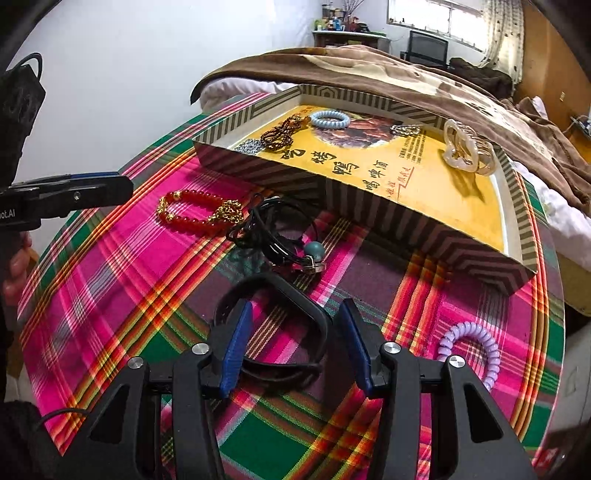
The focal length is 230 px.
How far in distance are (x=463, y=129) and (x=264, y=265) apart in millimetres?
252

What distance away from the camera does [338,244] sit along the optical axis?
6.07 inches

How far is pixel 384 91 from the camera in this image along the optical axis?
500 mm

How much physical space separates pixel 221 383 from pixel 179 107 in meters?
1.56

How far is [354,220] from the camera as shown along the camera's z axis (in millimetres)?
163

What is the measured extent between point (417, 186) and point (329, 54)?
986 mm

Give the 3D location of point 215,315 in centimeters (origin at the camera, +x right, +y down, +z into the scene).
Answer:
(-4.5, 3.9, 12.2)

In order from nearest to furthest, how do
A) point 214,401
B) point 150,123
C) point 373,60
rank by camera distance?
point 214,401
point 373,60
point 150,123

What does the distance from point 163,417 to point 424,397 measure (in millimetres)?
149

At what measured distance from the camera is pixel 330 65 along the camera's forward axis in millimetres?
639

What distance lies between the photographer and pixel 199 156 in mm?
212

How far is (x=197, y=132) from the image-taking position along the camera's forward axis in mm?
294

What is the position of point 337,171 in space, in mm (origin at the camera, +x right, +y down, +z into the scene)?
(40, -70, 197)

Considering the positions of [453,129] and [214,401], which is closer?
[214,401]

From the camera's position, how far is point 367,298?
0.13 meters

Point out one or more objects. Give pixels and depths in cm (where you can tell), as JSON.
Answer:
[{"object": "black band", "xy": [291, 291]}, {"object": "purple coil tie", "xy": [471, 350]}, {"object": "blue coil tie", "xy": [328, 120]}, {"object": "striped tray", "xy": [413, 229], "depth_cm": 13.3}]

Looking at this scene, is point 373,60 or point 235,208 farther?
point 373,60

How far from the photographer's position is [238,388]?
0.10 meters
